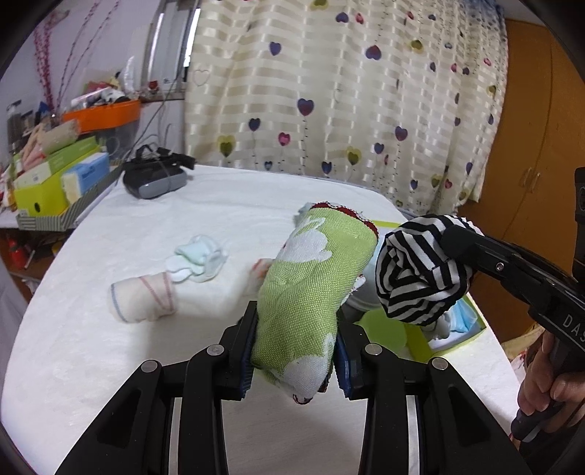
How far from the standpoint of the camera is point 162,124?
24.47 inches

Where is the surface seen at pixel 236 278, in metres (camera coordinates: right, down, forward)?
(-0.072, 0.039, 0.284)

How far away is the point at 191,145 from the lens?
56.5cm

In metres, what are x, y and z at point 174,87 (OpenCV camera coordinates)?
(-0.419, -0.576, 0.571)

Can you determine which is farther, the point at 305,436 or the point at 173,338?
the point at 173,338

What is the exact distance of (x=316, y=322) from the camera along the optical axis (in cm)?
8.6

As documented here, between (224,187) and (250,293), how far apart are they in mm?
304

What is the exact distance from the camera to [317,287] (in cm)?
9.8

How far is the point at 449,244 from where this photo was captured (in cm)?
10.4

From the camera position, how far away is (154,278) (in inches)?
7.87

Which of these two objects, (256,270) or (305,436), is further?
(256,270)

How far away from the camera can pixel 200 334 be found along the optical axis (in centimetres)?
21.1

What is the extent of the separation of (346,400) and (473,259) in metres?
0.176

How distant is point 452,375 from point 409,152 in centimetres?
99.7

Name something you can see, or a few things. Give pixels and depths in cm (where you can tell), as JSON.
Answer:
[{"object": "bundled black-and-white striped cloth", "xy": [421, 270], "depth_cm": 12.0}, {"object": "white-covered table", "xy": [91, 365]}, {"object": "rolled green towel", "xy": [311, 289], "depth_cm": 9.7}]

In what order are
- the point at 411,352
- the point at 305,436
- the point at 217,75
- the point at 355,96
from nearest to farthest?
the point at 305,436, the point at 411,352, the point at 217,75, the point at 355,96

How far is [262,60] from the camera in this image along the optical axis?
1.649 ft

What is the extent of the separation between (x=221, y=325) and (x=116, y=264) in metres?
0.183
